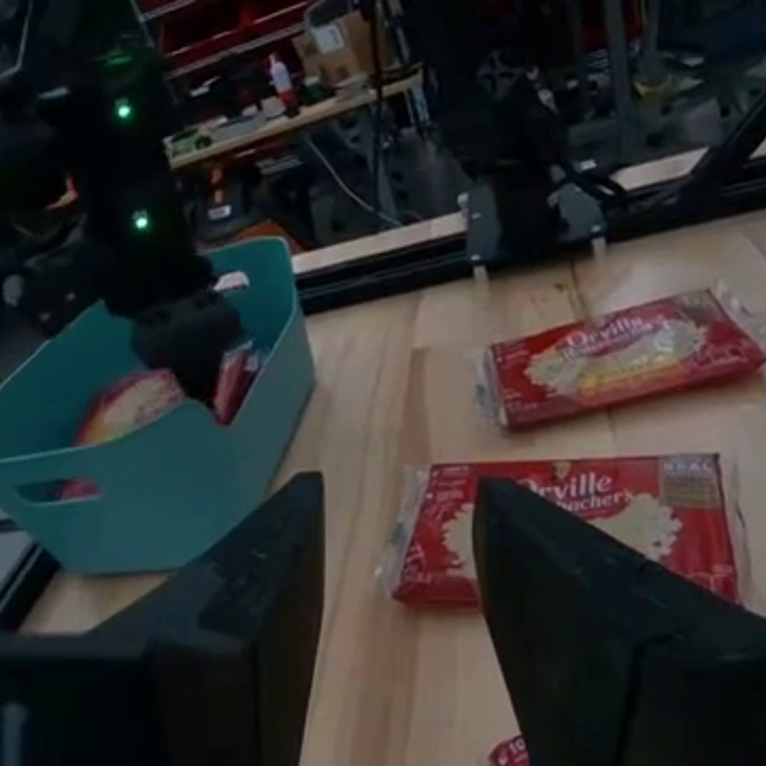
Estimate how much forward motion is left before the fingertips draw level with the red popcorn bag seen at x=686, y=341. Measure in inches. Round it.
13
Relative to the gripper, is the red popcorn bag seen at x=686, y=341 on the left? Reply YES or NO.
NO
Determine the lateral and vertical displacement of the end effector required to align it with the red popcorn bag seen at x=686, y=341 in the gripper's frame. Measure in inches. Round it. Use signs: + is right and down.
8, 3
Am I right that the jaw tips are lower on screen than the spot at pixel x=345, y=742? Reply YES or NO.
NO
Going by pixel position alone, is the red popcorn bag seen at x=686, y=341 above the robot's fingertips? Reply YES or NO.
YES
